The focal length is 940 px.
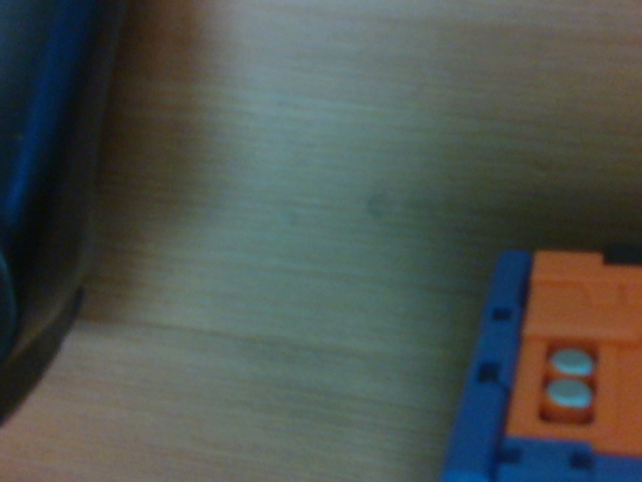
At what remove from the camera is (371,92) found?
0.419 ft

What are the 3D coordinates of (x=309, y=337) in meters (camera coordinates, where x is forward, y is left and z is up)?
(0.145, 0.002, -0.015)

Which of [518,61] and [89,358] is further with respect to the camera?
[89,358]

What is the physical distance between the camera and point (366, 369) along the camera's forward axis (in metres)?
0.145

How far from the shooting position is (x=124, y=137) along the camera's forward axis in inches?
5.49

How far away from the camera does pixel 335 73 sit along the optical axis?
0.420 ft

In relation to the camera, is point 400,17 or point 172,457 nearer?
point 400,17

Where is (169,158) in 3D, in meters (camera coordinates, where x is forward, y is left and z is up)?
(0.139, 0.022, 0.012)

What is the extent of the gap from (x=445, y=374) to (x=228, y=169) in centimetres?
4.5

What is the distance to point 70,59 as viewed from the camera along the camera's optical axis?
11.4 cm

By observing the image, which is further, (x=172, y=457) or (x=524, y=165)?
(x=172, y=457)

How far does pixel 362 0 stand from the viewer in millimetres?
123

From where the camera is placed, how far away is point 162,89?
0.443ft

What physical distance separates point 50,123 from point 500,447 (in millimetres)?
64

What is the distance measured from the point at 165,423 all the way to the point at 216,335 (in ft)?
0.066

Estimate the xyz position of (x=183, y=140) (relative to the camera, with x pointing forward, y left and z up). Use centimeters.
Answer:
(13.7, 2.0, 1.5)

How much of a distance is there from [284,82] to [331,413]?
0.053 meters

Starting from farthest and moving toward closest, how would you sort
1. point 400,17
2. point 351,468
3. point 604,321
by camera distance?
1. point 351,468
2. point 400,17
3. point 604,321

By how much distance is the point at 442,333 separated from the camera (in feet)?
0.458

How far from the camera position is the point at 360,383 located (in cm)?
14.6

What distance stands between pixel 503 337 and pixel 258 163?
50mm

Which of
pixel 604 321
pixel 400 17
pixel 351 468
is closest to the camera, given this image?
pixel 604 321

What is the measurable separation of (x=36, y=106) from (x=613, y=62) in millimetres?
71
